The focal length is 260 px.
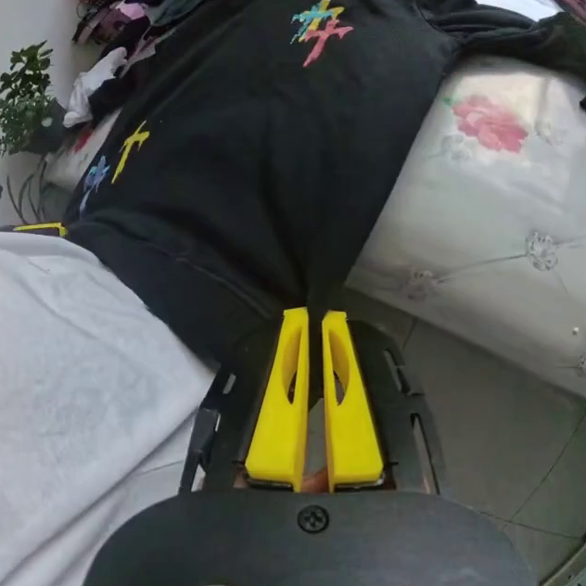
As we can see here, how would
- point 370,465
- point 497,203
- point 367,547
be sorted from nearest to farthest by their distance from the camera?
point 367,547
point 370,465
point 497,203

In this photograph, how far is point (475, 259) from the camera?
0.198 m

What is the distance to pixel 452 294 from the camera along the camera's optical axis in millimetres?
212

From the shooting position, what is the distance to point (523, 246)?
17.8cm

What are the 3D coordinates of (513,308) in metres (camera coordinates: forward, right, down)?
(0.184, 0.198, 0.009)

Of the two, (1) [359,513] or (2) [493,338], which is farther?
(2) [493,338]

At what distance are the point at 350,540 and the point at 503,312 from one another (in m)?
0.240

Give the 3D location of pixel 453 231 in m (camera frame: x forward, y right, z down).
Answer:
(0.207, 0.144, -0.058)

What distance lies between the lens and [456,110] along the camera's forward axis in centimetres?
21.5

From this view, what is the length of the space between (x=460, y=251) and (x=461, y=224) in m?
0.025

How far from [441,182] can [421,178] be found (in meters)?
0.020

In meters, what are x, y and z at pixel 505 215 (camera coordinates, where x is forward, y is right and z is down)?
(0.188, 0.194, -0.076)

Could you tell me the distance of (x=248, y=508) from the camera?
42 mm

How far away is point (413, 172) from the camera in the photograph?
0.226 m

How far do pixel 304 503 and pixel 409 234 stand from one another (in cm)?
23.0

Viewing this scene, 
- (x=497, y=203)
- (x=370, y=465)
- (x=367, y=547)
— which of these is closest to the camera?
(x=367, y=547)

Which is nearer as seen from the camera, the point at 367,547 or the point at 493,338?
the point at 367,547

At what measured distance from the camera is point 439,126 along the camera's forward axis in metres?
0.221

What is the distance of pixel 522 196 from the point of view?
0.183 m

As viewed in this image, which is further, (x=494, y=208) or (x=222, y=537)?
(x=494, y=208)

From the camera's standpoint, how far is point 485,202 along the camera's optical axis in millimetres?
197

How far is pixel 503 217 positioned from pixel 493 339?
0.117 m
